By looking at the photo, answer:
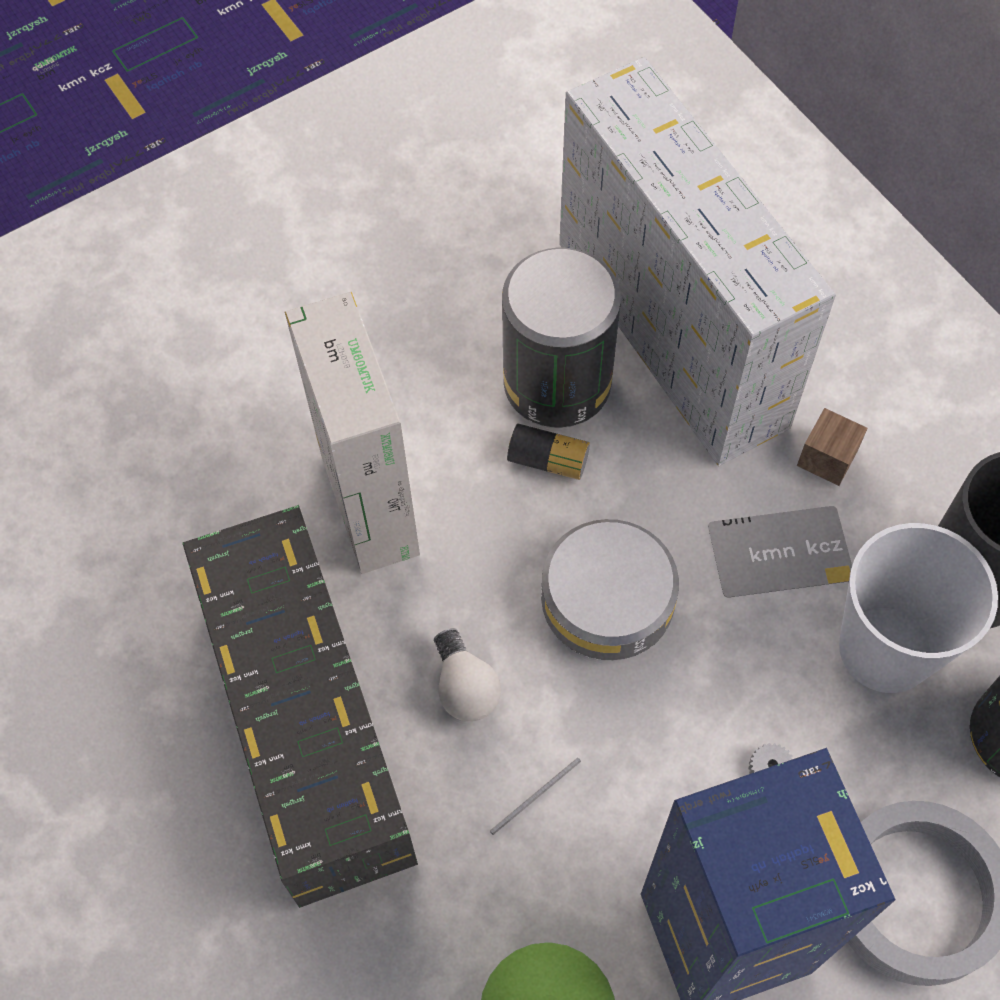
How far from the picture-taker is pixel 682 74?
44.61 inches

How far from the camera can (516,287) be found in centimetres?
91.5

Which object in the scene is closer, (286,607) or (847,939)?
(847,939)

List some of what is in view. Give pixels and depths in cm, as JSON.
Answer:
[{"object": "cube", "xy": [831, 446], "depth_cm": 95.2}]

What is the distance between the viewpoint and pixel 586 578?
90.8 centimetres

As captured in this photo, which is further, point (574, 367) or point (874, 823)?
point (574, 367)

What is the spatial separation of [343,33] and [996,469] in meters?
1.70

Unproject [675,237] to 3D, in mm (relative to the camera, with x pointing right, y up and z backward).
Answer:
(104, 155, -871)

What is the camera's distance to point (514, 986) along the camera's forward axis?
774 millimetres

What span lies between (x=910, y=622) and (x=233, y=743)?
1.405 ft

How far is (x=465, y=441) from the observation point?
39.05 inches

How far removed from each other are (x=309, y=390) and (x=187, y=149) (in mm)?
360

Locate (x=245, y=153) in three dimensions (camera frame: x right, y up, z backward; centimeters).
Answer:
(-19.1, 26.0, -110.4)

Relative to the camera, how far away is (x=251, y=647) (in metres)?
0.85

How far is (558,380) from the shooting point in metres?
0.94

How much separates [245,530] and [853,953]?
431mm

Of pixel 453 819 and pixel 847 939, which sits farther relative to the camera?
pixel 453 819

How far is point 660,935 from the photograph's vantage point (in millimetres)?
829
